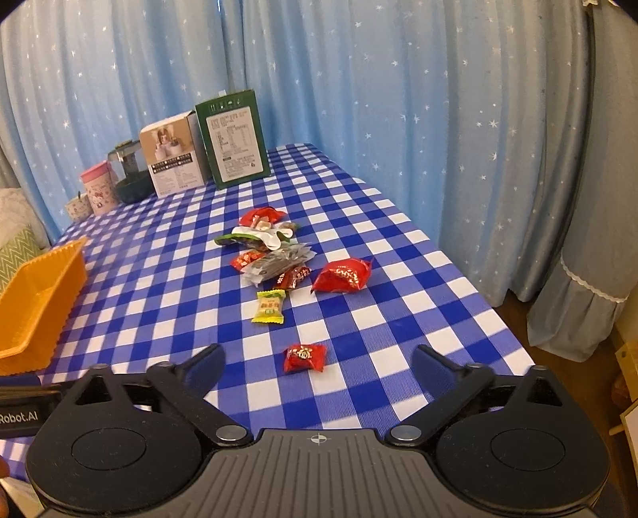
[request] which one is shorter in length in real life, the small red candy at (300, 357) or the green box at (229, 119)?
[reply] small red candy
[request] Toward which side of the frame must the beige box at (174, 150) be moved to get to the small red candy? Say left or right.
[reply] right
[request] Which vertical direction in the frame gets the small red candy over to the green box at (229, 119)?
[reply] up
[request] If someone dragged the small red candy to the green box at (229, 119), would that drag bring the object closer to the camera or farther from it?
[reply] farther
[request] Does the beige box at (174, 150) need to move down or up in the image so that it reaches the small red candy?
[reply] down
[request] Camera-relative depth: does the small red candy move closer or farther to get to the beige box at (174, 150)?
[reply] farther
